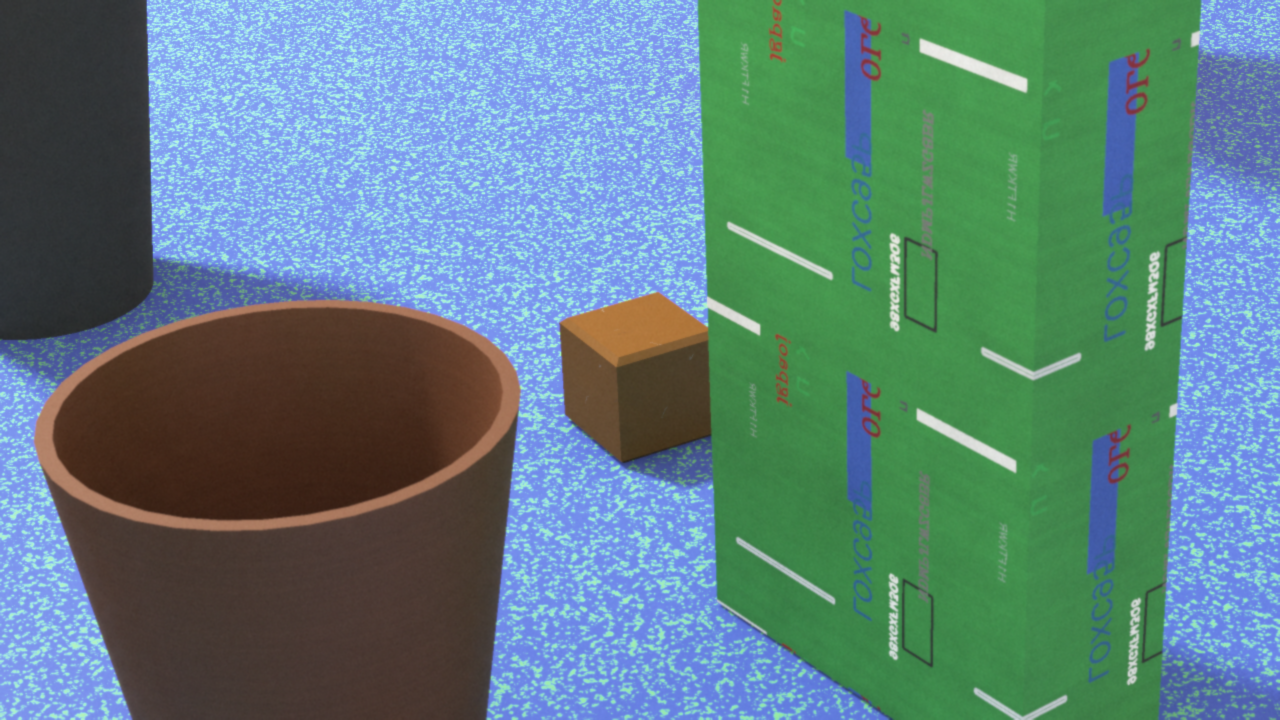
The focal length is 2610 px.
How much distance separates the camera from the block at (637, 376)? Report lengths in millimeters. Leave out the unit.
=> 559
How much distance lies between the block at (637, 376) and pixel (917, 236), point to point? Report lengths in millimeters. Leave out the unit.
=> 140
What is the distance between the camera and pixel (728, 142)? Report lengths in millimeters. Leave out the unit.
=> 464
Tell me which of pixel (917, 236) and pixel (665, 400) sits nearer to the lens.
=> pixel (917, 236)
